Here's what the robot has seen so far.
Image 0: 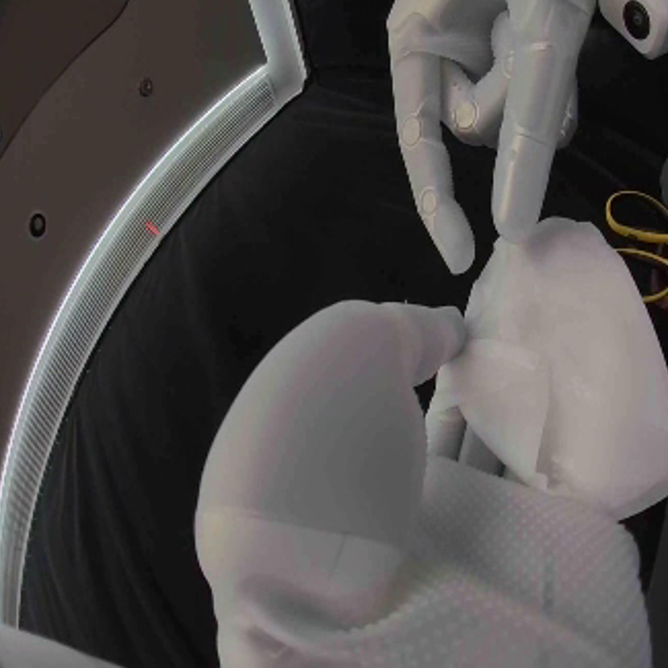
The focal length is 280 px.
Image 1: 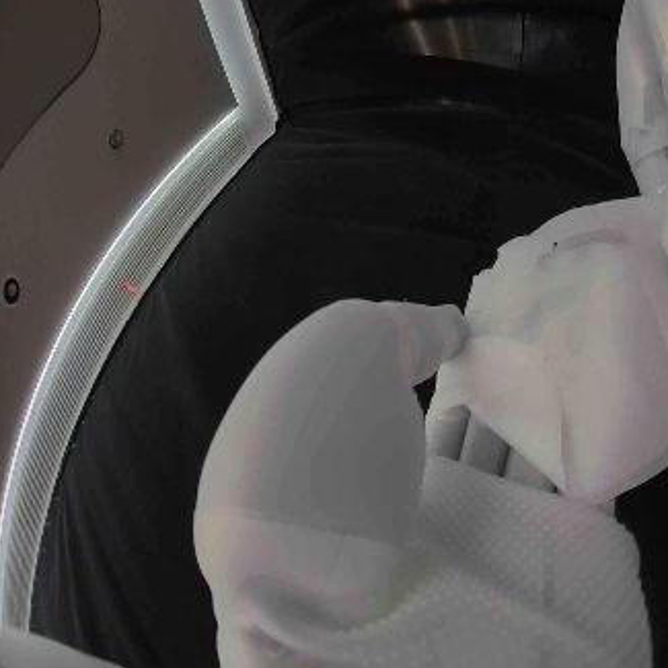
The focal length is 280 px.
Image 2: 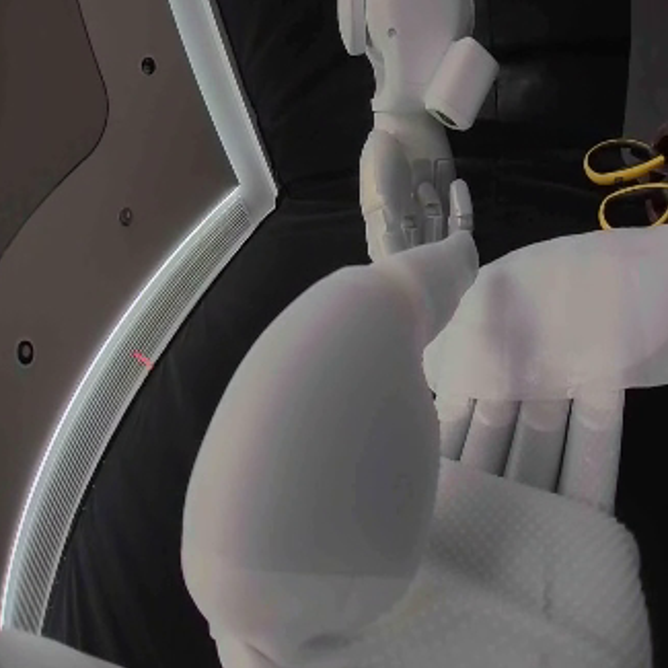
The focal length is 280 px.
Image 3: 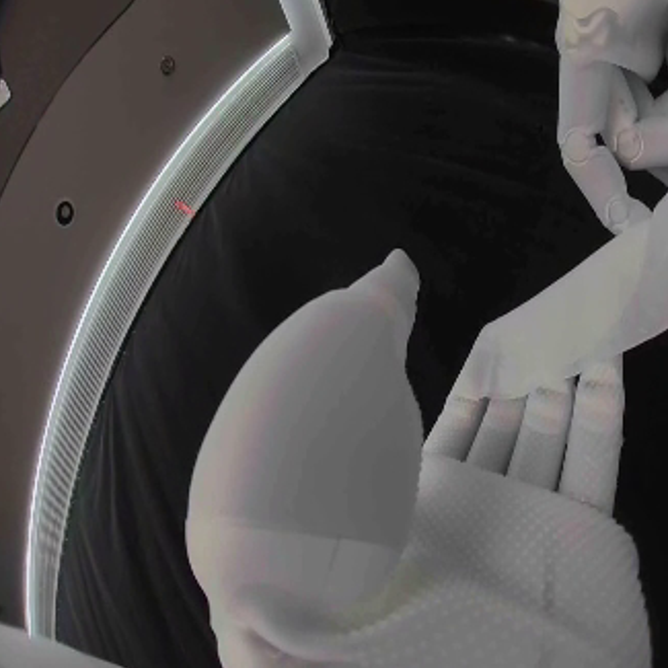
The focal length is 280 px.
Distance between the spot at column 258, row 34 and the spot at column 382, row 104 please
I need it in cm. The distance separating the spot at column 258, row 34 and the spot at column 382, row 104 is roughly 73.0 centimetres.
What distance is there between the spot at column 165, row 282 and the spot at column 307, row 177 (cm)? The direct distance between the spot at column 165, row 282 and the spot at column 307, row 177 works out to 74.0 centimetres.
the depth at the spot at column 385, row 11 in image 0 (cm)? In camera coordinates, the spot at column 385, row 11 in image 0 has a depth of 85.3 centimetres.
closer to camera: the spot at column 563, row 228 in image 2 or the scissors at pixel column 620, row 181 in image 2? Between the spot at column 563, row 228 in image 2 and the scissors at pixel column 620, row 181 in image 2, the one closer to the camera is the scissors at pixel column 620, row 181 in image 2.
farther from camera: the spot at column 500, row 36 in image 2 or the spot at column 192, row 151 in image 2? From the camera's viewpoint, the farther of the spot at column 500, row 36 in image 2 and the spot at column 192, row 151 in image 2 is the spot at column 192, row 151 in image 2.
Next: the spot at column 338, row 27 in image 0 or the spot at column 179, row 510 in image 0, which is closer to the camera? Comparing how far the spot at column 338, row 27 in image 0 and the spot at column 179, row 510 in image 0 are from the camera, the nearer is the spot at column 179, row 510 in image 0.
